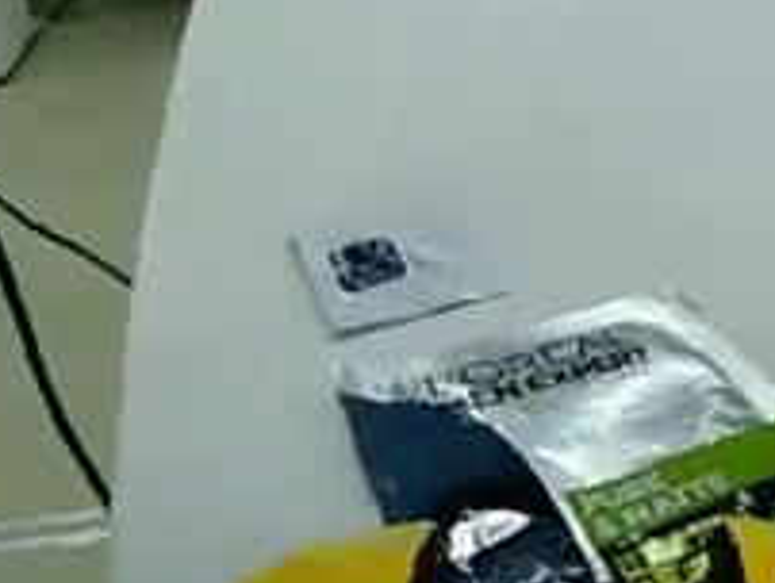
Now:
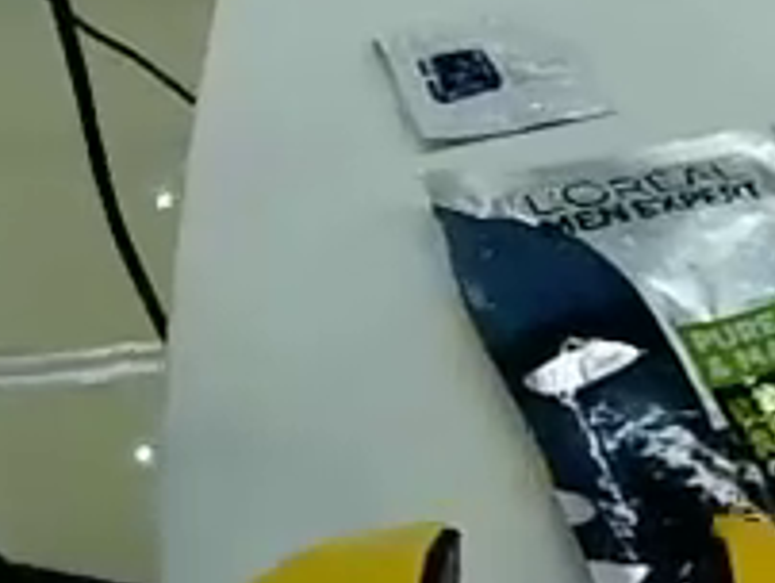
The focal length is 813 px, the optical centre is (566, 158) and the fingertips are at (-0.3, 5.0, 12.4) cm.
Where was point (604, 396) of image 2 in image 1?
[496, 561]
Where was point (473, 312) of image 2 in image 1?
[377, 491]
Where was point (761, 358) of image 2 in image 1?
[648, 515]
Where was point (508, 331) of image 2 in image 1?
[408, 507]
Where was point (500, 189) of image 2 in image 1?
[403, 374]
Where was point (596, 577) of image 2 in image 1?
out of view
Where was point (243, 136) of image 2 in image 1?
[176, 328]
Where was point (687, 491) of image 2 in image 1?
out of view
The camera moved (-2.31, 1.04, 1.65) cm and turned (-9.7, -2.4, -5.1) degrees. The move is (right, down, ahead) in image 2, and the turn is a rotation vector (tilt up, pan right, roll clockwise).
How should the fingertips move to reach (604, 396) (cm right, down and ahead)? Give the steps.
In image 1: (496, 561)
Lens distortion: too large to triangulate
Depth by eye: about 16.5 cm
Right of the camera: about 0.8 cm
Down from the camera: about 5.0 cm
Offset = (right, down, depth) - fingertips = (0.8, 5.0, 16.5) - (-0.3, 5.0, 12.4) = (1.1, 0.0, 4.1) cm
Would the fingertips close on that exact spot? no
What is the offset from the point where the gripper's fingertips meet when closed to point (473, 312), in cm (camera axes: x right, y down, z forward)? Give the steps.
In image 1: (377, 491)
Lens distortion: too large to triangulate
Depth by eye: about 18.0 cm
Right of the camera = (x - centre x) * depth / focal length = (473 - 566) * 18.0 / 813 = -2.1 cm
Down from the camera = (y - centre y) * depth / focal length = (312 - 158) * 18.0 / 813 = 3.4 cm
Offset = (right, down, depth) - fingertips = (-2.1, 3.4, 18.0) - (-0.3, 5.0, 12.4) = (-1.8, -1.6, 5.6) cm
Would the fingertips close on that exact spot? no
